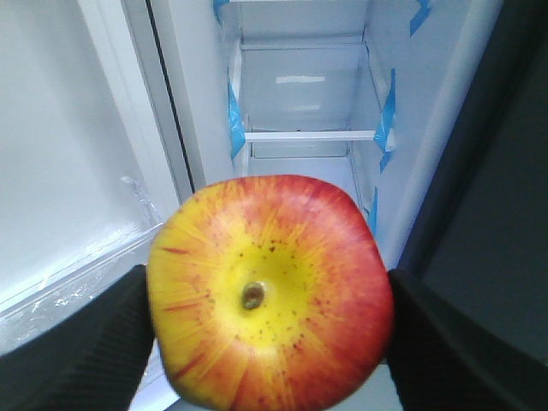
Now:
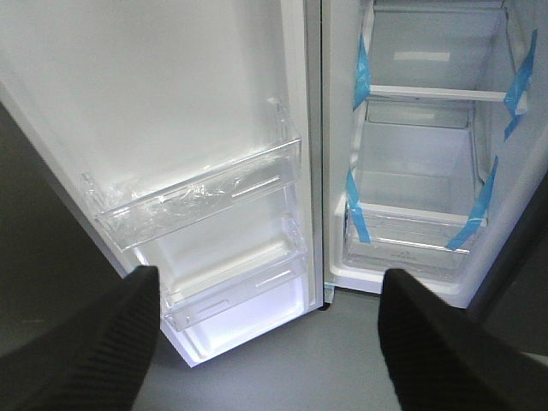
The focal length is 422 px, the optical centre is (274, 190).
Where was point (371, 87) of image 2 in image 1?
[246, 136]
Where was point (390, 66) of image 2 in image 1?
[267, 101]
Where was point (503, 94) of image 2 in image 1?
[373, 132]
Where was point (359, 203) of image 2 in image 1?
hidden
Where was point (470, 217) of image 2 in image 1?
hidden
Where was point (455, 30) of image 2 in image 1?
[323, 64]
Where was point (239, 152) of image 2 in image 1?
[97, 238]
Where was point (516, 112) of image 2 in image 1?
[386, 149]
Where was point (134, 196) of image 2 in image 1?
out of view
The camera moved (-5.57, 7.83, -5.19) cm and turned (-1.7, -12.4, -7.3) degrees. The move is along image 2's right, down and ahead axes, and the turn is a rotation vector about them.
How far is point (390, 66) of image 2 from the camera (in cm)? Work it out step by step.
In image 1: (267, 101)
Lens distortion: small
Corrected for the turn = (267, 101) rotated by (1.7, 12.4, 7.3) degrees = (372, 91)
Parallax in y = 91 - 66 = 25 px
Pixels from centre = 91 - 190 = -99 px
Depth = (focal length * move down - pixels from centre * move ahead) / parallax = (422 * 7.83 - (-99) * (-5.19)) / 25 = (3304.26 - 513.81) / 25 = 2790.45 / 25 = 111.6 cm
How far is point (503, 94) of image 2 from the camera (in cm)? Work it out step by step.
In image 1: (373, 132)
Lens distortion: small
Corrected for the turn = (373, 132) rotated by (1.7, 12.4, 7.3) degrees = (485, 134)
Parallax in y = 134 - 94 = 40 px
Pixels from centre = 134 - 190 = -56 px
Depth = (focal length * move down - pixels from centre * move ahead) / parallax = (422 * 7.83 - (-56) * (-5.19)) / 40 = (3304.26 - 290.64) / 40 = 3013.62 / 40 = 75.3 cm
